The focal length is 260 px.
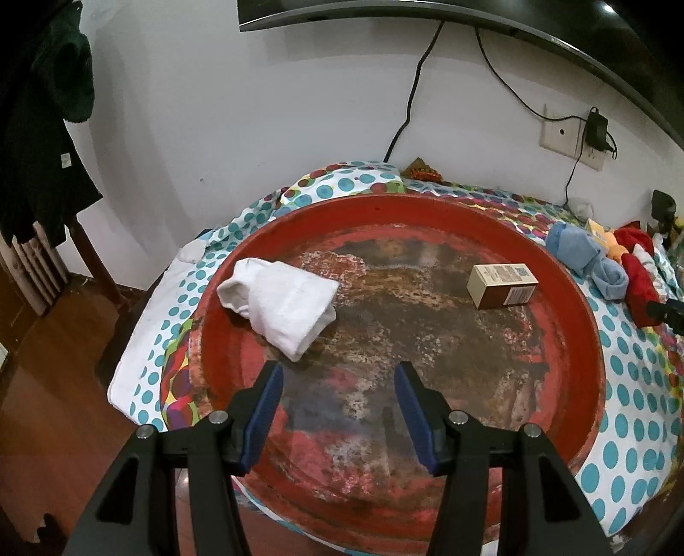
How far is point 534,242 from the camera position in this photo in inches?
8.56

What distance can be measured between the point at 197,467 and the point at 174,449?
18 mm

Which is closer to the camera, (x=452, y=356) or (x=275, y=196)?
(x=452, y=356)

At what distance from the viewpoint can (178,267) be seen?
20.69 inches

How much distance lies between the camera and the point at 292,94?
0.377 meters

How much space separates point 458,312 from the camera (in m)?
0.206

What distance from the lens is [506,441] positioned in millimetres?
62

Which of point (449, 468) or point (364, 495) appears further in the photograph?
point (364, 495)

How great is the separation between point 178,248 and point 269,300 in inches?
30.58

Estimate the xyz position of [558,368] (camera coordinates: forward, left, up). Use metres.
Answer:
(0.154, -0.183, -0.060)

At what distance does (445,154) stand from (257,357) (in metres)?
0.446

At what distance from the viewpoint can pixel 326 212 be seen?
28.4 cm

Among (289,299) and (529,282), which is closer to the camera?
(289,299)

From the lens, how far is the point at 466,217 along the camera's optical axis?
271mm

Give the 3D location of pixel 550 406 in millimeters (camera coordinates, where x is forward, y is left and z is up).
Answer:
(133, -158, -83)

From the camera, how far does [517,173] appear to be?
1.216ft

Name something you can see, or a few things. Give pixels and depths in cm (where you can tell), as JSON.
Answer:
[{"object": "big worn red round tray", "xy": [568, 308]}, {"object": "wooden floor", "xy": [47, 384]}, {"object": "rolled white sock", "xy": [287, 300], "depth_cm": 16.5}, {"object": "small tan box", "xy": [499, 285], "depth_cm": 18.6}]

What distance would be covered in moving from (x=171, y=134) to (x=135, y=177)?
244mm
